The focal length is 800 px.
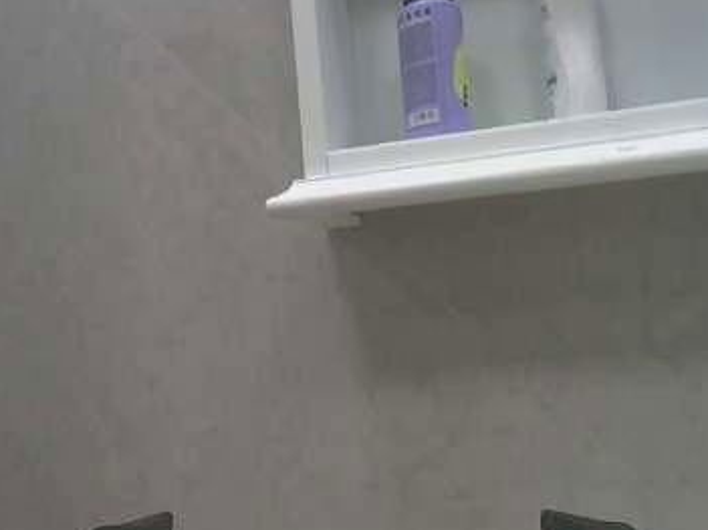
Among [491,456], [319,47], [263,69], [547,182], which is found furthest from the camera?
[263,69]

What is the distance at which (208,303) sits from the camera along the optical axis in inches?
26.02

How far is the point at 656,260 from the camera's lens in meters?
0.57

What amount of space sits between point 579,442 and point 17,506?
1.662 ft

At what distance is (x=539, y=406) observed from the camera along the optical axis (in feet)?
1.93

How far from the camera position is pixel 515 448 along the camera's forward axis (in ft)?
1.94

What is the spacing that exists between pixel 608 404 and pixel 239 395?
291mm

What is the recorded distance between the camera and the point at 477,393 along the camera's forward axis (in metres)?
0.60

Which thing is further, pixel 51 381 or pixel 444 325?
pixel 51 381

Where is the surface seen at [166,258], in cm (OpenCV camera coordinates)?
(-15.9, -0.4, 67.2)

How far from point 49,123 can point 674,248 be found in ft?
1.72

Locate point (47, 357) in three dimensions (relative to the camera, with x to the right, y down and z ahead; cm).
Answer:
(-27.7, 8.4, 70.2)

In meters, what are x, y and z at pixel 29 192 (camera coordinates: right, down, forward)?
(-0.292, -0.065, 0.709)

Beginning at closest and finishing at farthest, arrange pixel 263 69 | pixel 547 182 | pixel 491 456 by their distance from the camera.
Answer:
pixel 547 182
pixel 491 456
pixel 263 69

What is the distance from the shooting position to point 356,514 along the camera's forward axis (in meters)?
0.62

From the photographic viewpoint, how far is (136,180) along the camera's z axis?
0.68 metres

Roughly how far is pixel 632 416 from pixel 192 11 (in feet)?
1.55

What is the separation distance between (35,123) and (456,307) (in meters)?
0.41

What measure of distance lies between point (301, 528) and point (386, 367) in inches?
6.05

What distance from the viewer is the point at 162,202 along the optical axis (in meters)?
0.67

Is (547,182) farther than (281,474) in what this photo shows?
No

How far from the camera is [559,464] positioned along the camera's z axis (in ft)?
1.92

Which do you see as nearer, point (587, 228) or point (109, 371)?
point (587, 228)
